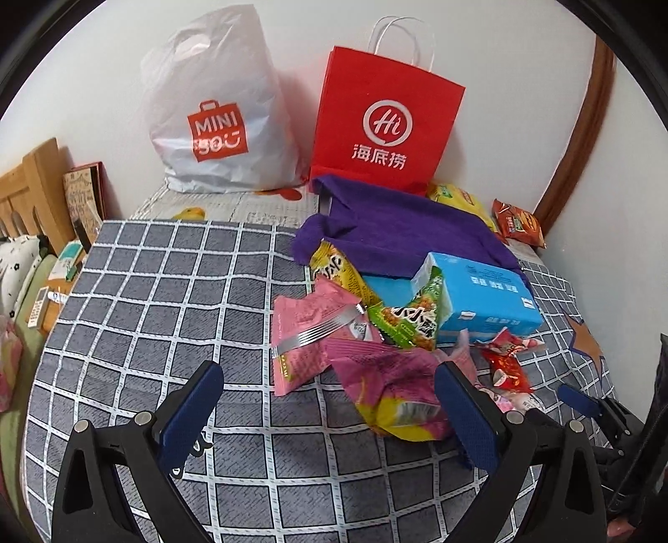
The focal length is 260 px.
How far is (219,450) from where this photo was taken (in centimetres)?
14.2

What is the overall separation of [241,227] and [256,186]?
0.136 m

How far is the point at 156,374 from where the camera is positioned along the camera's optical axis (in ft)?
0.554

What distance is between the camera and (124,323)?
190 mm

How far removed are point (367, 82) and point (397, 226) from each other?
0.248 m

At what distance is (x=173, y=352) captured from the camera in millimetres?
187

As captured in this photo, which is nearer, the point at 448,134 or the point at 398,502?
the point at 398,502

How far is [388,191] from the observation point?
0.432 m

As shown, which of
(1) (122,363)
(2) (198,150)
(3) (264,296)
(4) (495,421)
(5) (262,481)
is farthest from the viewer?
(2) (198,150)

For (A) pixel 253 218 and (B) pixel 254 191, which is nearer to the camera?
(A) pixel 253 218

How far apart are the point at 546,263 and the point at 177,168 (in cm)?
96.2

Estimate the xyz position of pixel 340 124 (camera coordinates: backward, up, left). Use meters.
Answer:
(-0.358, 0.272, -0.019)

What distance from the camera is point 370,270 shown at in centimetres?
29.0

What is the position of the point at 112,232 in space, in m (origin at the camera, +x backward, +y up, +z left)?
(-0.246, 0.078, 0.291)

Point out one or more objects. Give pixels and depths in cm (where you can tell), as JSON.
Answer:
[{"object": "wooden headboard", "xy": [29, 192]}, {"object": "pink packet", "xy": [309, 334], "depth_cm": 18.2}, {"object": "red paper bag", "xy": [384, 117], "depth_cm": 34.8}, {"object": "grey checked bedcover", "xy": [167, 293], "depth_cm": 22.7}, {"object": "white plastic bag", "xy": [217, 113], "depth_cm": 28.4}]

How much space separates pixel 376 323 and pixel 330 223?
0.167 m

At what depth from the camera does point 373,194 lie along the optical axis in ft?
1.422

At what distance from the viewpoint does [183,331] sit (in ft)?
0.669
